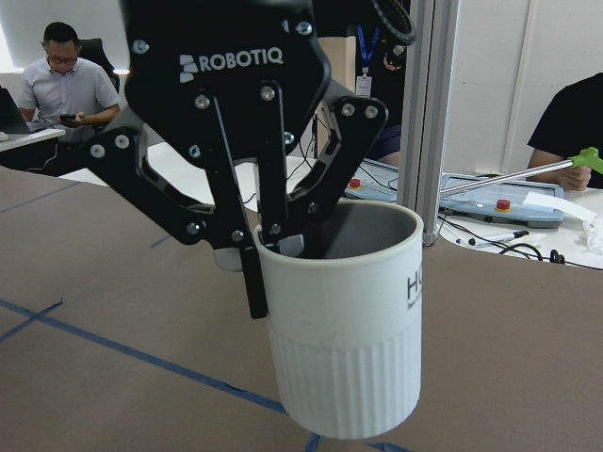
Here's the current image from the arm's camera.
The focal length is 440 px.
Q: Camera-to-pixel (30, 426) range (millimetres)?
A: 401 millimeters.
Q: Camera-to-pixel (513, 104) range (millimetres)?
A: 2272 millimeters.
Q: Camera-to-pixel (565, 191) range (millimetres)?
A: 1168 millimeters.
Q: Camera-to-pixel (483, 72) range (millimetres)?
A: 2269 millimeters.
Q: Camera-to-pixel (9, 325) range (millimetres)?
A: 540 millimeters.
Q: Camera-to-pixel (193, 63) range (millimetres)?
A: 173 millimeters.
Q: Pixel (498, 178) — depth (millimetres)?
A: Close to 1144 millimeters.
